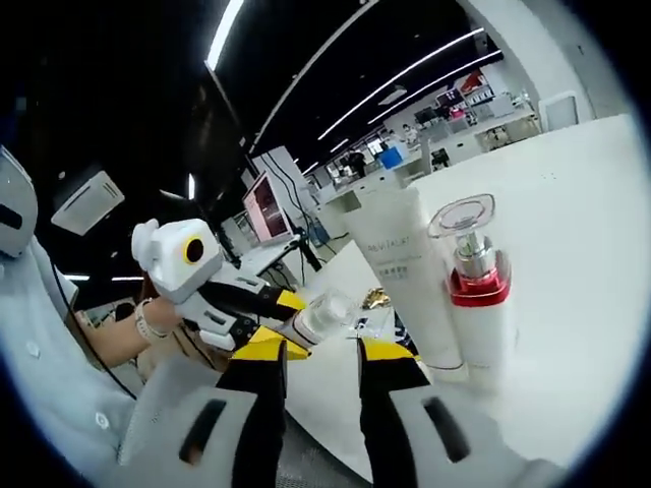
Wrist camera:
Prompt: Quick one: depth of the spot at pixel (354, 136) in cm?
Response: Estimated at 507.9cm.

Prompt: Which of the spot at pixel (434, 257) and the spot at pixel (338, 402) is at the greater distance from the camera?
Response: the spot at pixel (338, 402)

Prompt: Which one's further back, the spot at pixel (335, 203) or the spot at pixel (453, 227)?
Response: The farther one is the spot at pixel (335, 203).

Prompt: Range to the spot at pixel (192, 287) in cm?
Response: Looks like 18.2cm.

